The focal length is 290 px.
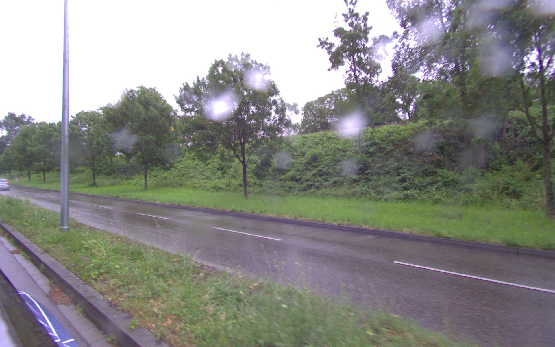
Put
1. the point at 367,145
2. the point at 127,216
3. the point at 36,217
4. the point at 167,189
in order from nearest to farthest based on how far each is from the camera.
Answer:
the point at 36,217, the point at 127,216, the point at 367,145, the point at 167,189

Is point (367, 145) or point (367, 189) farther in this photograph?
point (367, 145)

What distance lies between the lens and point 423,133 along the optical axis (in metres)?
20.6

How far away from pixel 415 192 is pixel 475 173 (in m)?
3.40

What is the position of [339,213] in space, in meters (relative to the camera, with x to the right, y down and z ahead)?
(2.65, 1.60, 11.47)

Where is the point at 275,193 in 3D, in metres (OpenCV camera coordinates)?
(0.19, 1.46, 21.03)

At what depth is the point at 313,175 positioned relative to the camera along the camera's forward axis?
22406 mm

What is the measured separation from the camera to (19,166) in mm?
56194

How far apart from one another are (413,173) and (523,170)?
195 inches

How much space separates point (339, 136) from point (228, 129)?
11118 mm

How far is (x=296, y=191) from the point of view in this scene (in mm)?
20642

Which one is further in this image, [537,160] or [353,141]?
[353,141]

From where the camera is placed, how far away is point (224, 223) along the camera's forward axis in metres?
14.5

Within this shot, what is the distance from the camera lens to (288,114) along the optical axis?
1721 cm

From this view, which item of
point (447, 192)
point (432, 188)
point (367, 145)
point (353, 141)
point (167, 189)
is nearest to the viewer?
point (447, 192)

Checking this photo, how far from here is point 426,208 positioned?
12.9 metres

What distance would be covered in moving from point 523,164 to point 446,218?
7911mm

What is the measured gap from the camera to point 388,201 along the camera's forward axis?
1542 centimetres

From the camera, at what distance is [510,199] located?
12498 millimetres

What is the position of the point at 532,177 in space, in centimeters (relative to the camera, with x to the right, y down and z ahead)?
(1261, 24, 1405)

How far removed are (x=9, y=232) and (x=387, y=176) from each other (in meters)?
18.0

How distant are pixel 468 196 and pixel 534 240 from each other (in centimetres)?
752

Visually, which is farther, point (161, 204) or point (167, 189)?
point (167, 189)
